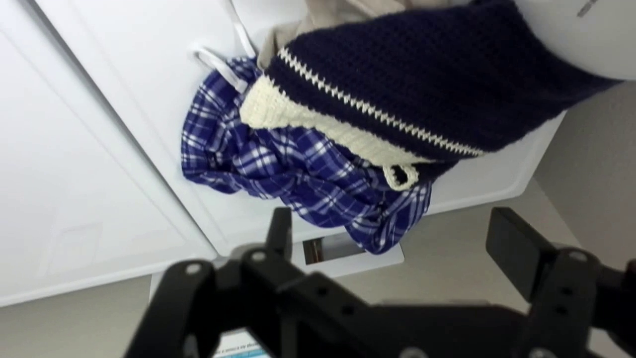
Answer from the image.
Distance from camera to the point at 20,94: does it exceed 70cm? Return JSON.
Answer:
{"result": false}
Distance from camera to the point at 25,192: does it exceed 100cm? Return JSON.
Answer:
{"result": false}
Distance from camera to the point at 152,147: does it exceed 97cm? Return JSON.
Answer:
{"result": false}
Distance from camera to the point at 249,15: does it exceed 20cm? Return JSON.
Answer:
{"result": true}
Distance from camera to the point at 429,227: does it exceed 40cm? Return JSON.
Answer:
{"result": true}
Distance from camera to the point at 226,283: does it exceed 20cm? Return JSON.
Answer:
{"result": false}
